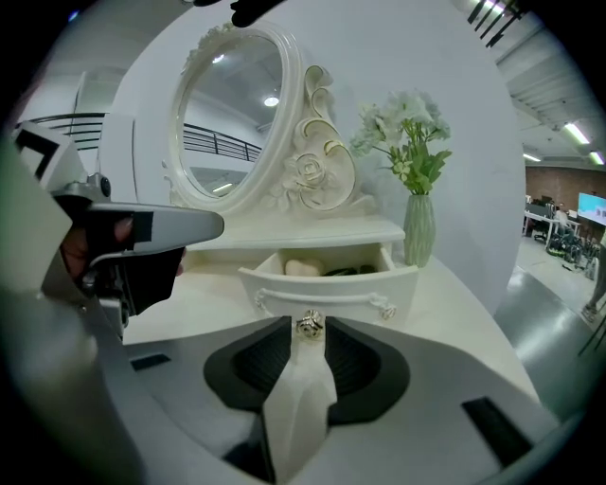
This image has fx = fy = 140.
lens-to-spot at 190,308 distance: 21.0 centimetres.
measured distance the spot at 182,178 to the spot at 394,207: 62.9 centimetres.
camera depth of the spot at 394,207: 27.7 centimetres.
true distance the spot at 272,134 to the spot at 183,279: 42.7 centimetres.
the spot at 182,178 camera depth: 36.6 centimetres.
the spot at 378,257–the spot at 190,308 distance: 32.3 centimetres.
which farther the spot at 354,191 or the spot at 183,279: The spot at 183,279.
viewer distance to the spot at 272,134: 24.2 centimetres.
